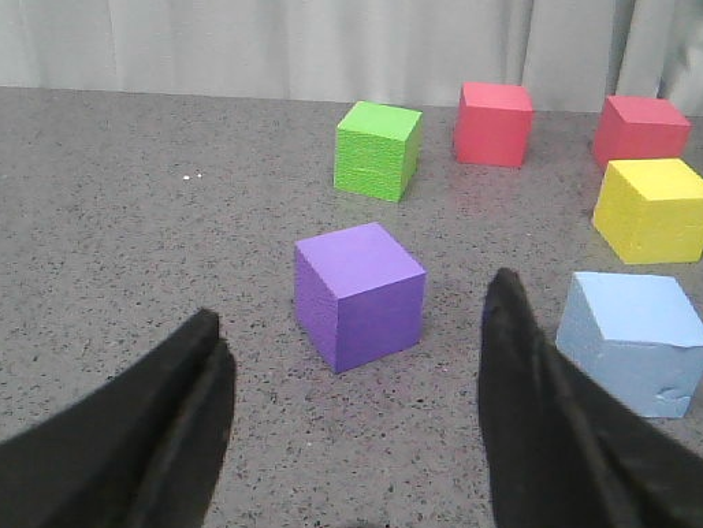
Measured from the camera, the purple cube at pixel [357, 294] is 380 mm away.
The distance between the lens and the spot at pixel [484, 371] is 126 mm.
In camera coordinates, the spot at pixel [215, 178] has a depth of 590 mm.
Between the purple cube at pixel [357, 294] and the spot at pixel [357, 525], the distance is 117 mm.
